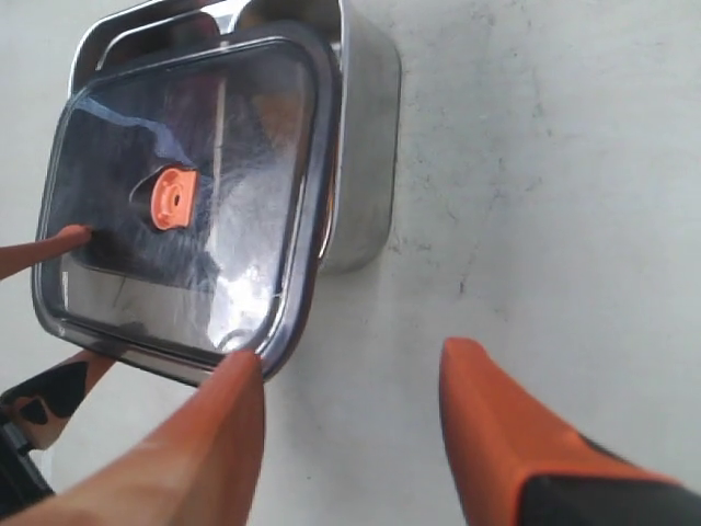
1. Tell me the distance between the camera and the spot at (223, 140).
233 millimeters.
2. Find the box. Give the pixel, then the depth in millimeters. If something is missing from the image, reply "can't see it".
(366, 141), 247 millimeters
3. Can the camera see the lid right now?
Yes.
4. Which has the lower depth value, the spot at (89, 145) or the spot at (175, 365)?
The spot at (175, 365).
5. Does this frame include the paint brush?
No.
